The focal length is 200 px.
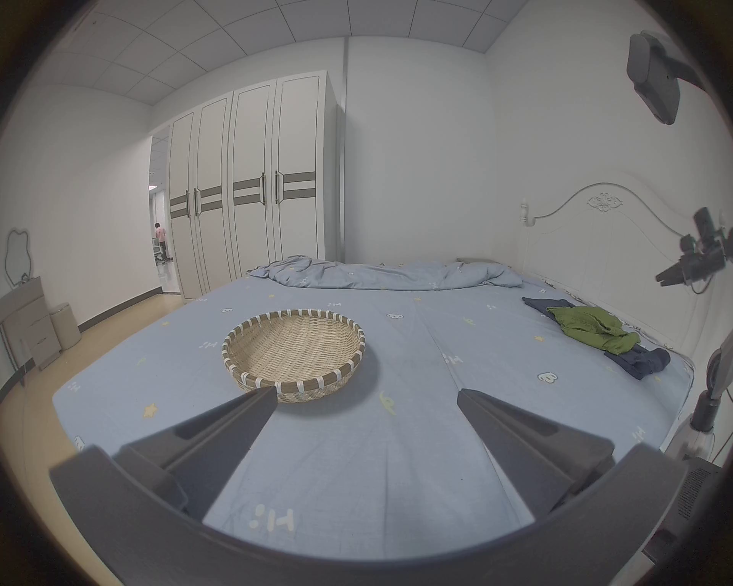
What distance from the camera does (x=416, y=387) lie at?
0.346 meters

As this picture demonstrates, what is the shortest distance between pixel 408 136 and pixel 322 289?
1659 mm

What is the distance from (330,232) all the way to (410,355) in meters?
1.353

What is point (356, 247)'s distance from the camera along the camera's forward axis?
189.4cm

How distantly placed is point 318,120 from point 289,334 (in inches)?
55.49

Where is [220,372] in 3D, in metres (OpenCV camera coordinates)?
(-0.324, 0.177, 0.353)

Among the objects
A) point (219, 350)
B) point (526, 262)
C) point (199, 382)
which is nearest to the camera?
point (199, 382)

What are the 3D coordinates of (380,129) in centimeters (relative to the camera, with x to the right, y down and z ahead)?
(11.3, -148.9, 149.1)

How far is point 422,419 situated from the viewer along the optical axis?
11.01 inches

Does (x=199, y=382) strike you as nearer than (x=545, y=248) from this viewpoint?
Yes

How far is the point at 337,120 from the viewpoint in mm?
1424

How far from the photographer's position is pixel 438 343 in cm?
48.3

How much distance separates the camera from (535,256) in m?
1.143

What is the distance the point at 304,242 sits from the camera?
1378mm

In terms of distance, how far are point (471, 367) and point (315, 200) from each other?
132.5cm

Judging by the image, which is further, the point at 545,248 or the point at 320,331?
the point at 545,248

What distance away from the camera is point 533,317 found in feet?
1.951

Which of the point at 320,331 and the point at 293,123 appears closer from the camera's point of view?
the point at 320,331

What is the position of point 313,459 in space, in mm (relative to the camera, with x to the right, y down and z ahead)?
(-75, 230, 214)

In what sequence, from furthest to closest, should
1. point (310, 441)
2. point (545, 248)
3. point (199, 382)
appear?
point (545, 248) > point (199, 382) > point (310, 441)

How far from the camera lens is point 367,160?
1.599 meters

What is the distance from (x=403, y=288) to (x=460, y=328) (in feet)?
1.248

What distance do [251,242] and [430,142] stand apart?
1795 millimetres
